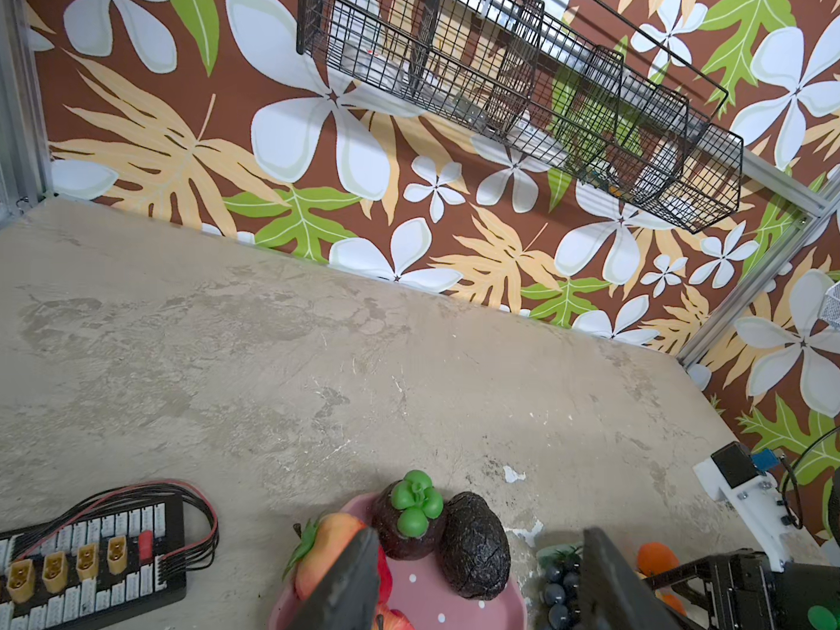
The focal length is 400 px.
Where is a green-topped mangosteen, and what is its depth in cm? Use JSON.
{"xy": [409, 519], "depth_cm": 30.7}
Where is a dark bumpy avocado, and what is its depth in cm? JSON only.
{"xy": [476, 544], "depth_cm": 31.8}
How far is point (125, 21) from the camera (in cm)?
43.8
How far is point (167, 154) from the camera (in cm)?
52.1
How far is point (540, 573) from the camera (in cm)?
39.4
